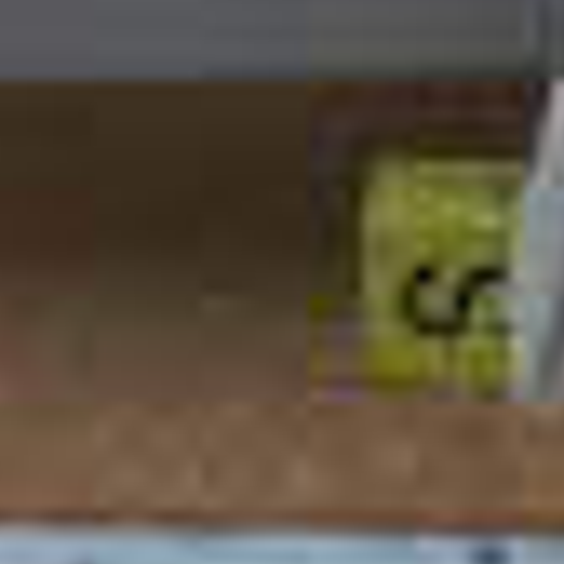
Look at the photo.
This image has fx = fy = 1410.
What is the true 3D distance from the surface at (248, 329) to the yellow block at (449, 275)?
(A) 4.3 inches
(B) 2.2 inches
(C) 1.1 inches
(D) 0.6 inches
B

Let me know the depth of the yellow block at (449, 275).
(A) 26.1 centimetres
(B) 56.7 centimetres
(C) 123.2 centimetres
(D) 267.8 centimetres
A

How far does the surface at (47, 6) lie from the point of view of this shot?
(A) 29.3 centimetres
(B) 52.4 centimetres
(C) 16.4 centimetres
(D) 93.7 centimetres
B

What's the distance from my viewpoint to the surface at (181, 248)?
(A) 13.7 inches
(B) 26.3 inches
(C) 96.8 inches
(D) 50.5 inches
A

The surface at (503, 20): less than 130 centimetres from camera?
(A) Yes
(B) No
A

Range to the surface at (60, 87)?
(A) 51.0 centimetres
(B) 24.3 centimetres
A

